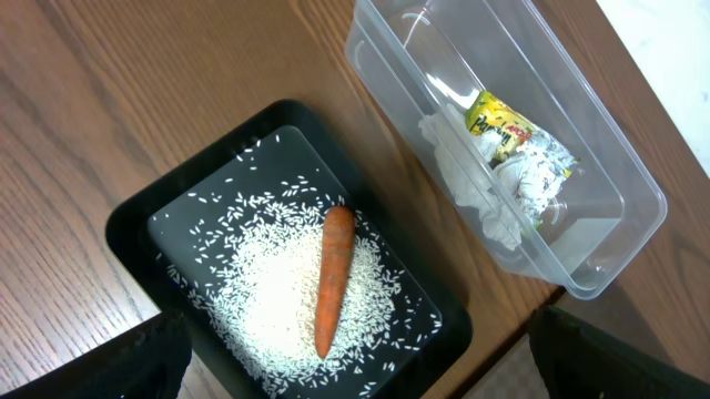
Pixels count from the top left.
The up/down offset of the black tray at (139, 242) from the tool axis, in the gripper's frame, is 0.09 meters down.
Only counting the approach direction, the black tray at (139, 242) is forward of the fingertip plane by 0.18 meters.
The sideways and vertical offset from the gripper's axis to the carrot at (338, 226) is 0.02 meters to the left and 0.08 meters down.
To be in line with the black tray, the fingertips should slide 0.18 meters to the left.
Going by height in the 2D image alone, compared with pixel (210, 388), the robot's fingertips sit higher.
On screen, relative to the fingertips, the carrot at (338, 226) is higher.
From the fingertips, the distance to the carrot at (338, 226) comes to 0.22 meters.
